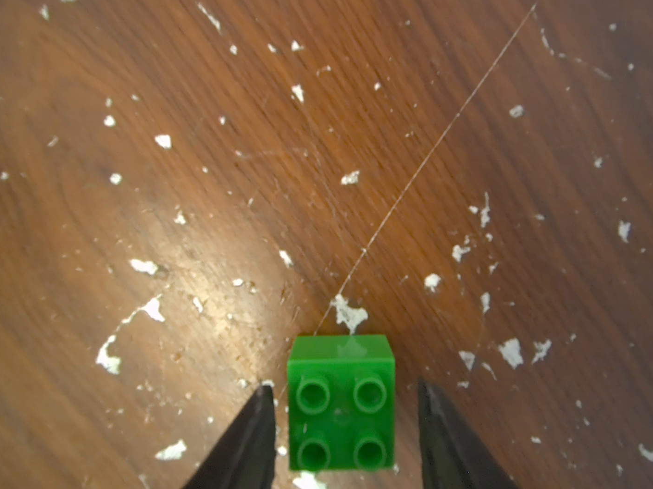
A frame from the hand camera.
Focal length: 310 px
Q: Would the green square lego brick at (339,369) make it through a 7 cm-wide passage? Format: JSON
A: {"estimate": true}
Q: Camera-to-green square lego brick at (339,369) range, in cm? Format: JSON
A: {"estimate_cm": 9.0}
